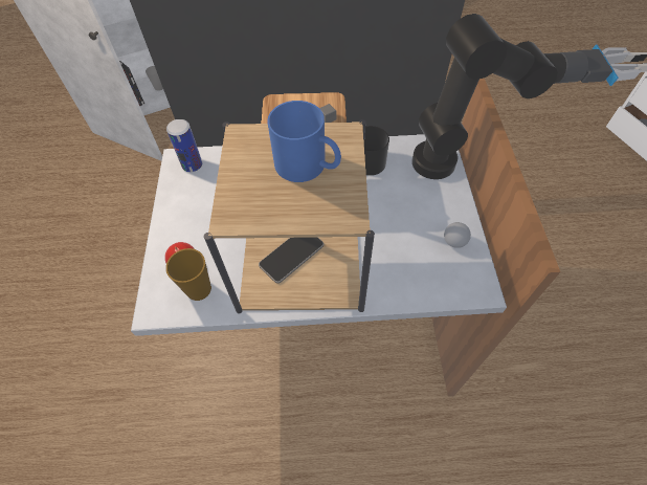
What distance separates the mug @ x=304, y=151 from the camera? About 700 mm
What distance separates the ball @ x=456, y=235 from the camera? About 970 mm
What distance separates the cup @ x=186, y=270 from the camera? About 945 mm
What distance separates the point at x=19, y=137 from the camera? About 2199 mm
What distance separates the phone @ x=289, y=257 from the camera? About 988 mm
